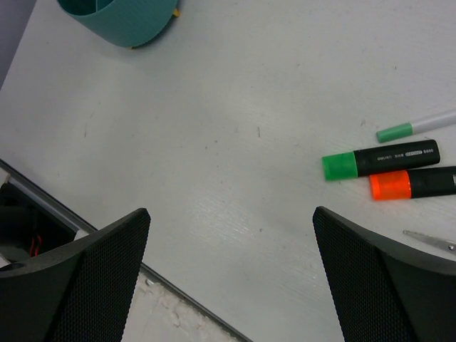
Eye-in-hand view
(1) Relative to the mint-capped white pen at (440,120), is steering to the left a move toward or away from it?
Solution: away from
(2) Plotting raw top-origin pixel (x, y) centers on a standard y-up chart, which point sits nearer the chart's bottom, the scissors blade at (445,245) or the mint-capped white pen at (440,120)?
Solution: the mint-capped white pen
(3) Which gripper side, right or left, should face away from the mint-capped white pen at (440,120) for a sideways push, as the camera sees it?
Solution: left
(4) After turning the picture upside down, would the orange highlighter at (431,182) end up nearer the bottom edge than the mint-capped white pen at (440,120)?
Solution: no
